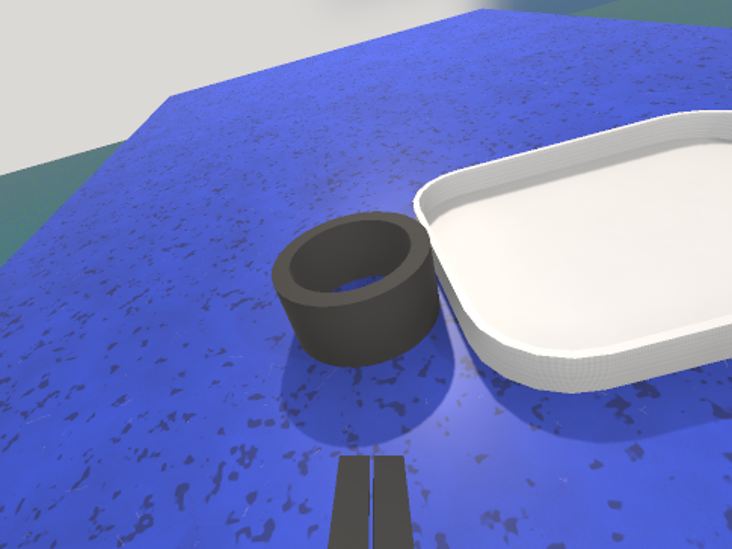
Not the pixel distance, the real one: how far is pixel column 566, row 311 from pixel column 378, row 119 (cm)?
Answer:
47.1
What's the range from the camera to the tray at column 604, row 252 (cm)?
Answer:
27.3
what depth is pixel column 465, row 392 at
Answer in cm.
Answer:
21.5
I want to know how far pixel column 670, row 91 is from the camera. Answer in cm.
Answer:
46.8
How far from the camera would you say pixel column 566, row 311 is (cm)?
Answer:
24.0
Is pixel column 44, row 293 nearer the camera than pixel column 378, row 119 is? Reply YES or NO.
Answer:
YES
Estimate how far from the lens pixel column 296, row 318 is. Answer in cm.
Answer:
24.1
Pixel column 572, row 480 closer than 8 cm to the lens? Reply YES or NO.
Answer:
NO
